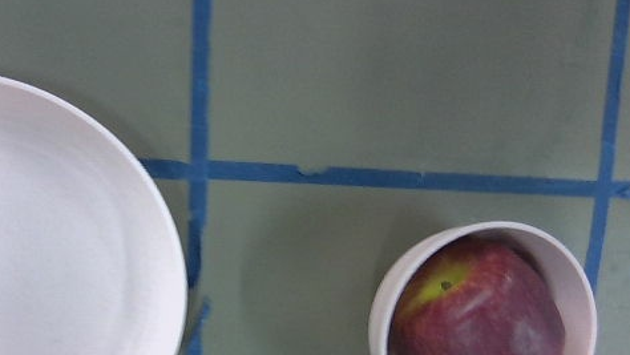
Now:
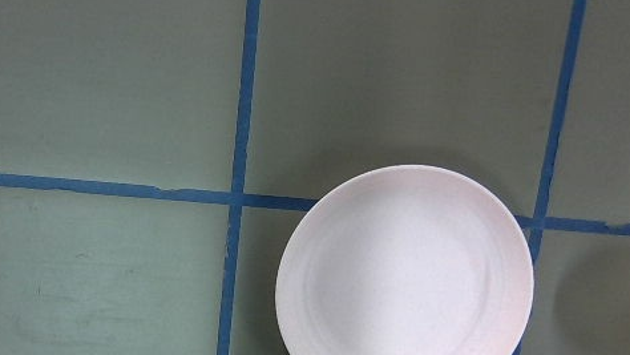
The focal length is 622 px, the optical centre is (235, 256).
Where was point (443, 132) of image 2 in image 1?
[27, 31]
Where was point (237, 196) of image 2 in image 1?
out of view
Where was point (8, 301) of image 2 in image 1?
out of view
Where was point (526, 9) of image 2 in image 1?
out of view
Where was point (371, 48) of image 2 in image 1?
out of view
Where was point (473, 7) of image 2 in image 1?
out of view
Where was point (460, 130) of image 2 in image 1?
[55, 29]
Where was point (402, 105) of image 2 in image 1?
out of view
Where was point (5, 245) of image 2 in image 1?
out of view
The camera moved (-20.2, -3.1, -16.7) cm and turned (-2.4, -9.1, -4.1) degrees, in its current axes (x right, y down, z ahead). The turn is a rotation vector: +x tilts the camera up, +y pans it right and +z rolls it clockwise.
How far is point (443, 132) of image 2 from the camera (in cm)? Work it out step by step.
Same point in image 1: (27, 31)
Lens distortion: small
Without the rotation = (27, 31) rotated by (2.4, 9.1, 4.1) degrees = (147, -1)
Parallax in x = 147 − 443 = -296 px
Pixels from centre = 147 − 235 = -88 px
Depth = (focal length × move right − pixels from centre × move ahead) / parallax = (622 × (-20.2) − (-88) × (-16.7)) / (-296) = (-12564.4 − 1469.6) / (-296) = -14034 / (-296) = 47.4 cm
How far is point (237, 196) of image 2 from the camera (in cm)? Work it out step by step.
Same point in image 1: out of view, so can't triangulate
Estimated depth ≈ 48.0 cm
